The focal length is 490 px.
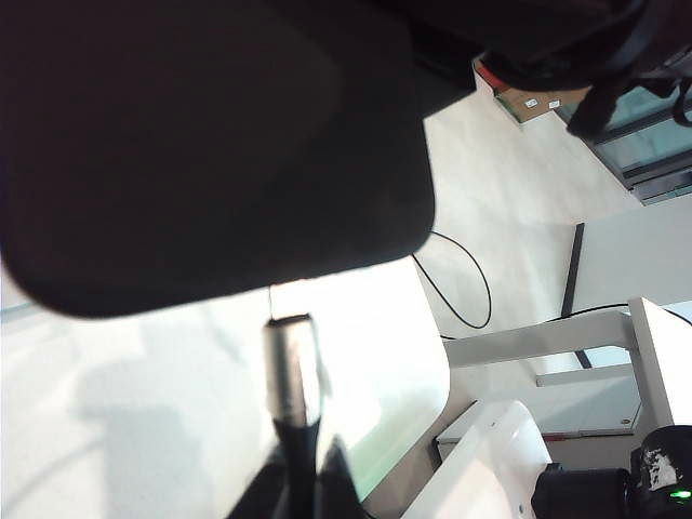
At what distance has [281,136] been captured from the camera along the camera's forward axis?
0.088 meters

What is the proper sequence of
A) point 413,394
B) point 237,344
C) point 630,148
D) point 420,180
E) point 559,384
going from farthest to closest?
point 630,148, point 559,384, point 413,394, point 237,344, point 420,180

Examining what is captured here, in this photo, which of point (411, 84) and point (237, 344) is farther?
point (237, 344)

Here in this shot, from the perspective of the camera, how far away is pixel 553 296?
264.4 centimetres

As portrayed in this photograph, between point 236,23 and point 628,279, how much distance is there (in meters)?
3.000

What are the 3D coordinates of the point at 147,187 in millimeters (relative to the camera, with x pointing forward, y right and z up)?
(75, -31, 11)

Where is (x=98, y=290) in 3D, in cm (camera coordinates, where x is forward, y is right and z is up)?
(7.0, -3.6, -0.4)

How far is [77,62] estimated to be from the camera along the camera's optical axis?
0.070m

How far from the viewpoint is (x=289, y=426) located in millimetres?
89

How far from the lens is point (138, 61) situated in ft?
0.246

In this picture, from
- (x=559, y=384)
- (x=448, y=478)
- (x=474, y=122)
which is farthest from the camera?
(x=474, y=122)

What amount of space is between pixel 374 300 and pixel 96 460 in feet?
0.782

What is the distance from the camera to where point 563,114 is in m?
3.817

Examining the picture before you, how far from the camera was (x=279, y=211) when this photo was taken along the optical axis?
0.285ft

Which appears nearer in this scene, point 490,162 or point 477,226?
point 477,226

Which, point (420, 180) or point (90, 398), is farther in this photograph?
point (90, 398)

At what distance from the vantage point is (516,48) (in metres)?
0.117

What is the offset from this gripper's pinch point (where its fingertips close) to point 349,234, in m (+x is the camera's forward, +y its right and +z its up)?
(0.000, 0.008, 0.043)

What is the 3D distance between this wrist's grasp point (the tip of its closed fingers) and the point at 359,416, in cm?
27.9

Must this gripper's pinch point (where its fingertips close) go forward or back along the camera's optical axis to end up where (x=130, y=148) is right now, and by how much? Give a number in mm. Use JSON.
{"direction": "back", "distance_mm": 21}

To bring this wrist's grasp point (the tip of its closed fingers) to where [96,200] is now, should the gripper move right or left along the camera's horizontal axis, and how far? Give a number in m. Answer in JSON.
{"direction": "left", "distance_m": 0.028}

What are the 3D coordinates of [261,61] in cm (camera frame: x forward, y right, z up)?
(8.7, -1.7, 3.5)

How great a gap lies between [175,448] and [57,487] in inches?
2.18

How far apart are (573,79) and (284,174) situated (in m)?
0.100

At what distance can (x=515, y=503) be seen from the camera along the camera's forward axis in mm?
387

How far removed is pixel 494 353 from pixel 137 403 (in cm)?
103.1

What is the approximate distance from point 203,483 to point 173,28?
241 mm
